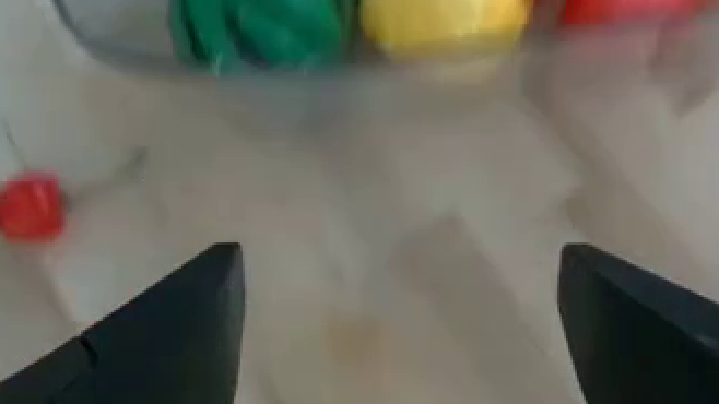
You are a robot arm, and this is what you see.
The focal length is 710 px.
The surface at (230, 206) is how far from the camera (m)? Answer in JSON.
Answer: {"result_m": 0.258}
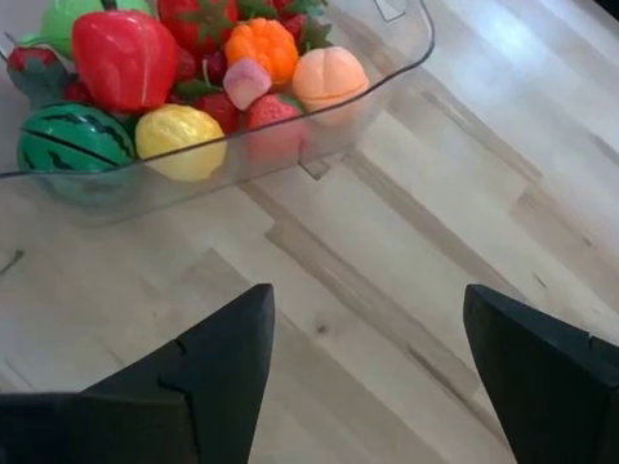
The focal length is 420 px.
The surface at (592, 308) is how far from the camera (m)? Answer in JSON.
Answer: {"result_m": 0.313}
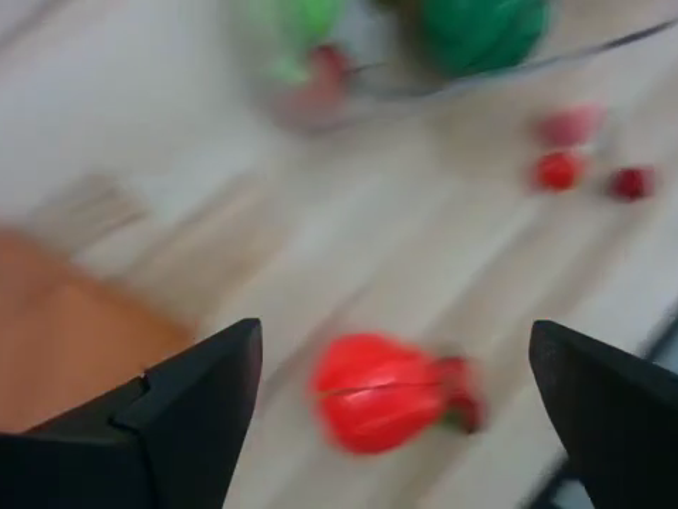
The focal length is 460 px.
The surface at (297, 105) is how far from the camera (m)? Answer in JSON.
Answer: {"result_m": 0.235}
